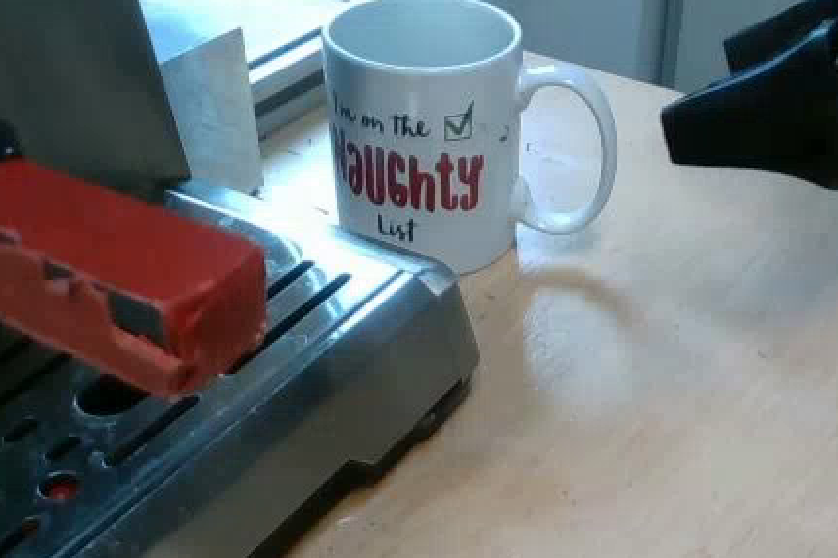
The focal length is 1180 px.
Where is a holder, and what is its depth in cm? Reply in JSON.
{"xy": [93, 269], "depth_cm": 15.9}
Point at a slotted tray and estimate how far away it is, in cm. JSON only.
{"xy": [14, 504], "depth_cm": 32.2}
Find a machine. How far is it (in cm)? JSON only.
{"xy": [318, 396], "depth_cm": 37.0}
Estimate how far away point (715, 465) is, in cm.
42.8
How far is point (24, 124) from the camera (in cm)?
39.2
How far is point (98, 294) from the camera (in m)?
0.157
